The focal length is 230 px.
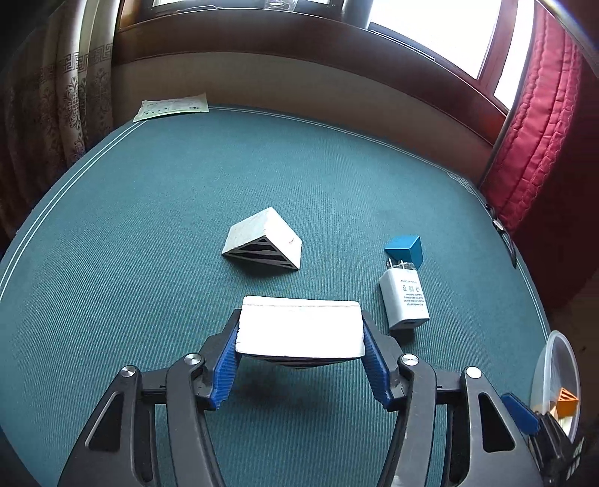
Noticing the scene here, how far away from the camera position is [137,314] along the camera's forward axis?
0.118 meters

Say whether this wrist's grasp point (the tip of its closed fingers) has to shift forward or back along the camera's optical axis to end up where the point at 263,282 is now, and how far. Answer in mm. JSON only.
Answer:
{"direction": "forward", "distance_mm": 27}

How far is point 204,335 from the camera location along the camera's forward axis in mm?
124

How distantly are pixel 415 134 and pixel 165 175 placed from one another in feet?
1.713

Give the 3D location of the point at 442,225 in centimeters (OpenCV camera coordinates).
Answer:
(19.3, -3.8, 26.7)

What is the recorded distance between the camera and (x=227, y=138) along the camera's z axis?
0.916ft

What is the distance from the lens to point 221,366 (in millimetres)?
73

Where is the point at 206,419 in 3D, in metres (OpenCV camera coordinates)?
(-0.050, 0.089, 0.093)

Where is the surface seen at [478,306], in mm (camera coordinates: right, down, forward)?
(194, 57, 190)

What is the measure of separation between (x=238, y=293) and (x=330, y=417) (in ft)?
0.322

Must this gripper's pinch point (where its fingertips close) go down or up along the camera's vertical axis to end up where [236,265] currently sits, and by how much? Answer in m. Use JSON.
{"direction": "up", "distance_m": 0.027}

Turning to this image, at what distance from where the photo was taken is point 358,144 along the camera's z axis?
0.364 meters

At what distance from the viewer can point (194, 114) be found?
324 millimetres

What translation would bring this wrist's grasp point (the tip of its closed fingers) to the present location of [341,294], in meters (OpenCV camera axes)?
(0.031, -0.005, 0.035)

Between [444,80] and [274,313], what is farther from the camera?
[444,80]

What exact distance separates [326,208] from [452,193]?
0.296 meters

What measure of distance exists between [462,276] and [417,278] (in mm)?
106

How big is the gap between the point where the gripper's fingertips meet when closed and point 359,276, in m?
0.071

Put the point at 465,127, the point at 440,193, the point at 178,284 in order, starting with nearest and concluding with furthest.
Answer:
the point at 178,284 < the point at 440,193 < the point at 465,127

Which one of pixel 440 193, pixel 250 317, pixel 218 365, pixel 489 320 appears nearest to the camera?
pixel 218 365

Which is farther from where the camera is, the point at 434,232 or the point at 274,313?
the point at 434,232

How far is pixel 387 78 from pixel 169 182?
1.541ft

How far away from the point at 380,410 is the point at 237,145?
0.317m

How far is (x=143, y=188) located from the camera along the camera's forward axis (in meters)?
0.187

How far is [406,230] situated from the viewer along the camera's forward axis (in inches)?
9.28

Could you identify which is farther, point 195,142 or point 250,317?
point 195,142

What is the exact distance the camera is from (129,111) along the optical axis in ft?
1.277
